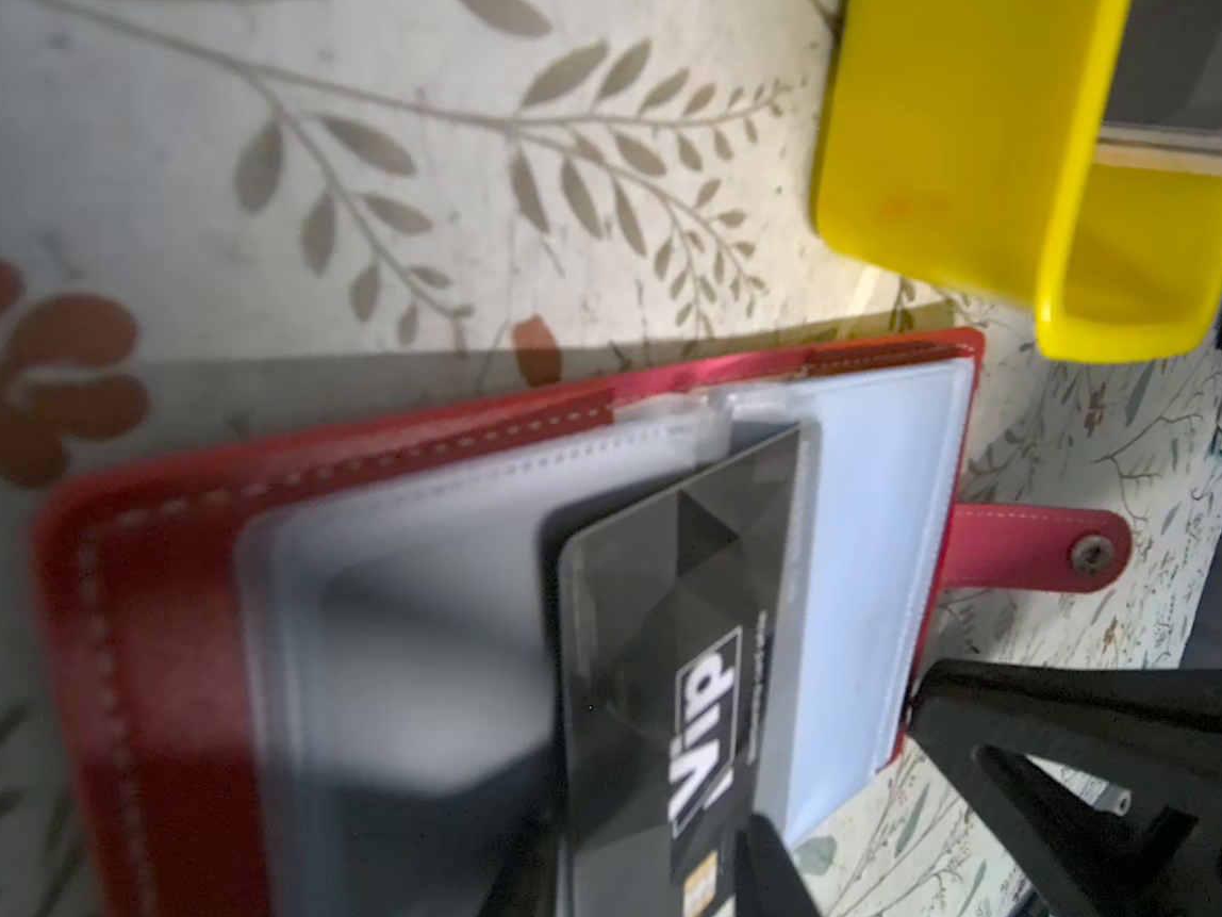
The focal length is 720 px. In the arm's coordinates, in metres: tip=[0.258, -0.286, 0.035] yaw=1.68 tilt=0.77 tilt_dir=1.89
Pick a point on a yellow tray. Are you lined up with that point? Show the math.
Yellow tray: pixel (971, 194)
Spot straight below the gripper: (621, 839)
Gap right in the image ≈ 0.043 m
Gap up in the image ≈ 0.079 m
Image right, in the arm's axes = (cos(yaw), sin(yaw)) = (cos(1.68), sin(1.68)) = (-0.109, 0.994)
Image up, in the arm's axes = (-sin(yaw), cos(yaw)) = (-0.994, -0.109)
Move = gap right × image right + gap up × image up = 0.043 × (-0.109, 0.994) + 0.079 × (-0.994, -0.109) = (-0.083, 0.034) m
Target = tip + move = (0.258, -0.286) + (-0.083, 0.034) = (0.175, -0.252) m
Distance to move = √((-0.083)² + 0.034²) = 0.090 m
Lined up (within 0.02 m)? 0.090 ≥ 0.02, so no
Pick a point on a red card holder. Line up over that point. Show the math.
Red card holder: pixel (133, 544)
Spot straight below the gripper: (621, 839)
Gap right in the image ≈ -0.044 m
Gap up in the image ≈ 0.053 m
Image right, in the arm's axes = (cos(yaw), sin(yaw)) = (cos(1.68), sin(1.68)) = (-0.109, 0.994)
Image up, in the arm's axes = (-sin(yaw), cos(yaw)) = (-0.994, -0.109)
Move = gap right × image right + gap up × image up = -0.044 × (-0.109, 0.994) + 0.053 × (-0.994, -0.109) = (-0.048, -0.050) m
Target = tip + move = (0.258, -0.286) + (-0.048, -0.050) = (0.210, -0.336) m
Distance to move = √((-0.048)² + (-0.050)²) = 0.069 m
Lined up to begin with (within 0.02 m)? 0.069 ≥ 0.02, so no
